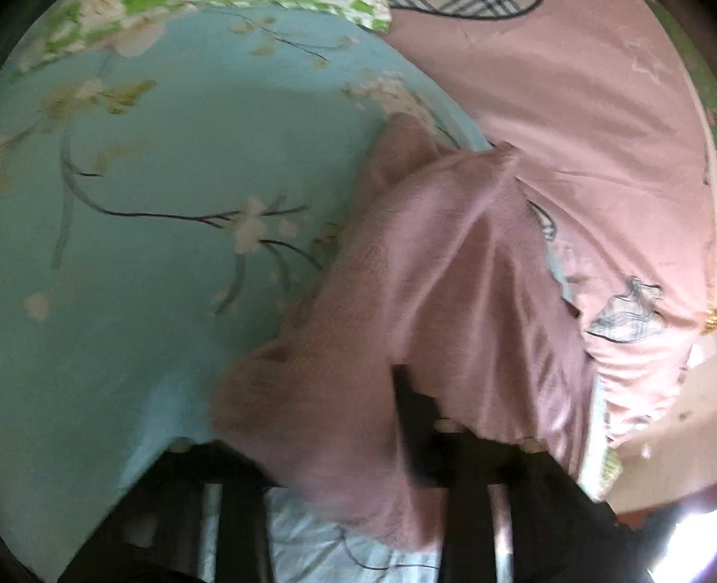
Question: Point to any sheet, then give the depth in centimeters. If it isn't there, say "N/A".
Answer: x=155, y=197, 9.1 cm

